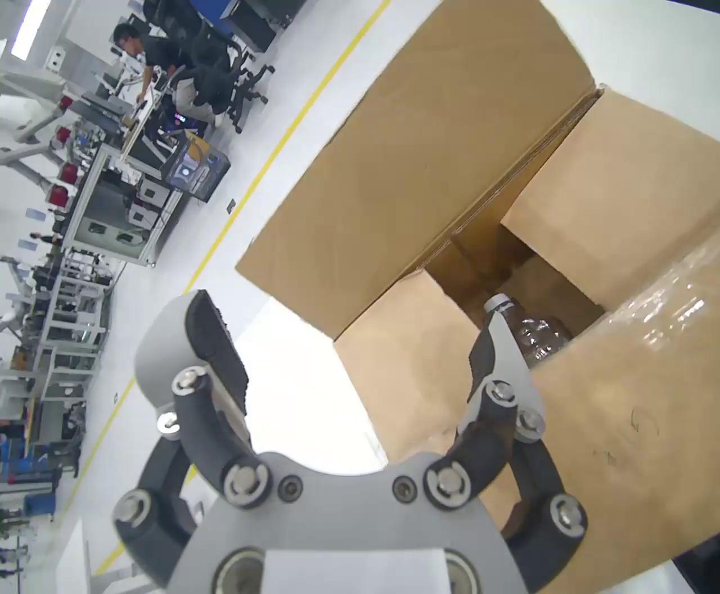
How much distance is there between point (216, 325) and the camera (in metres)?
0.109

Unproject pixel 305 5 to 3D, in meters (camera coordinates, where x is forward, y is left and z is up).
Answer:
(2.449, 0.453, 2.912)

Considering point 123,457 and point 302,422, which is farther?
point 123,457

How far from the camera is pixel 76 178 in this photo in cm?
279.0

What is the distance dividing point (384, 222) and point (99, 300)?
5484mm

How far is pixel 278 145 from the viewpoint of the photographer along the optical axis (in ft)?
6.620

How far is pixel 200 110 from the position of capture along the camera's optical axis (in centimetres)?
268.6

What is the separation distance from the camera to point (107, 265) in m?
4.618

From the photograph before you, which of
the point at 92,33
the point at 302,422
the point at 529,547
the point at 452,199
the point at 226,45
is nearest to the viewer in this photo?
the point at 529,547

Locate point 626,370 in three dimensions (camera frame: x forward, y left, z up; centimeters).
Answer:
(14.0, -15.4, -4.0)

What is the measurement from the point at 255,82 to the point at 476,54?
3072 millimetres

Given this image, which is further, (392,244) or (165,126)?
(165,126)

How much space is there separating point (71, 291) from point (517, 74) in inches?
229.11

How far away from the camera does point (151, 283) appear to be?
3.020 metres

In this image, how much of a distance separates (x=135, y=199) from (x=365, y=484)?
355.6 cm

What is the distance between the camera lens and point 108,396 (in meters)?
3.176

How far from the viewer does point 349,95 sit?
165.2cm
